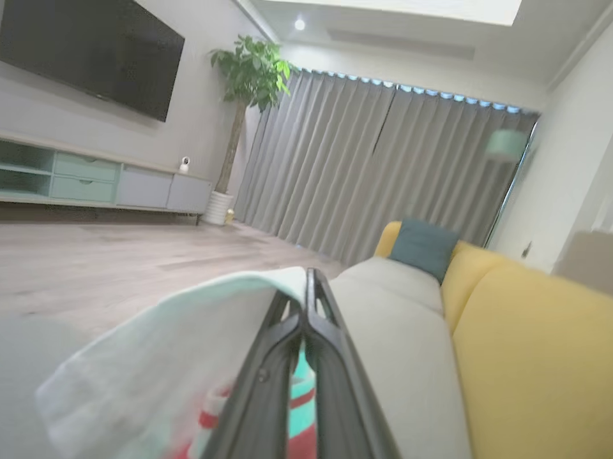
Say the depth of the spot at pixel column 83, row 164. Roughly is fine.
2.02 m
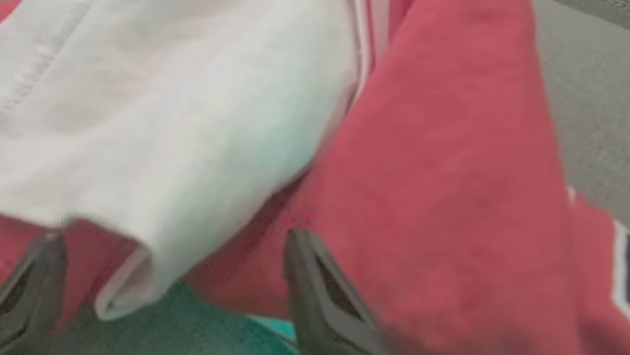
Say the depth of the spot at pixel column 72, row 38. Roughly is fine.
0.12 m
